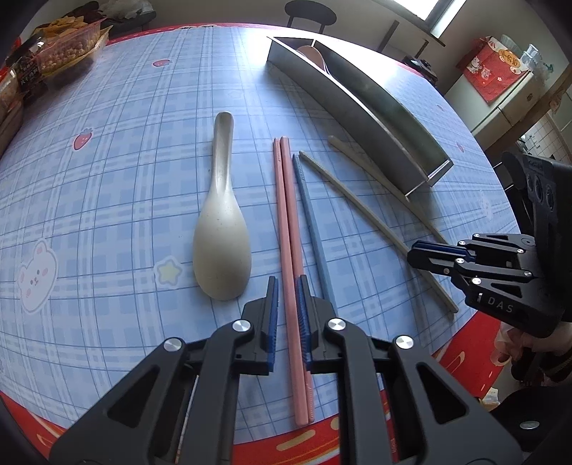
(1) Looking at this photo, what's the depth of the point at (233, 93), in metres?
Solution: about 0.204 m
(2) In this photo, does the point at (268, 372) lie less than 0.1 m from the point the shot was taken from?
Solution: yes
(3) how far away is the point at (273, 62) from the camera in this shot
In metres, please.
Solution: about 0.249 m
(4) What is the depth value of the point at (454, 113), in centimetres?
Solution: about 43.9 cm
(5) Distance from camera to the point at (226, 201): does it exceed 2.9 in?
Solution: yes
